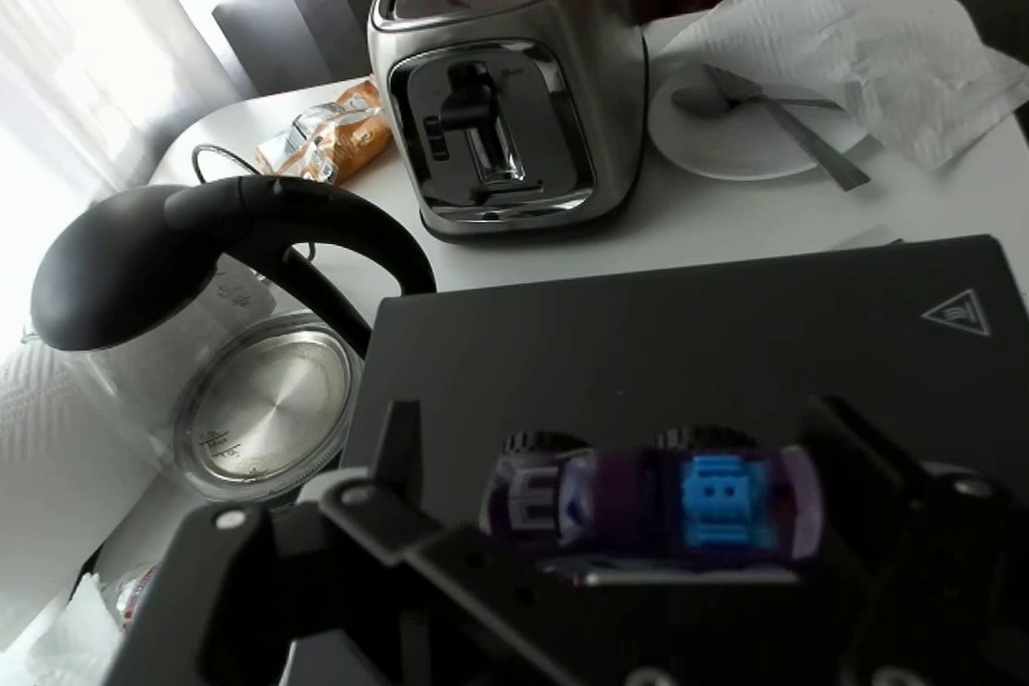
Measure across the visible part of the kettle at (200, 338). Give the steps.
Physical size ~ 17.0 cm
Endpoints: (142, 439), (294, 178)
Size in pixels = sqrt((294 - 142)**2 + (439 - 178)**2) = 302 px
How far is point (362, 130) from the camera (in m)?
0.651
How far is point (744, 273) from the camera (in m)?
0.225
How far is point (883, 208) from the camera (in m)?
0.461
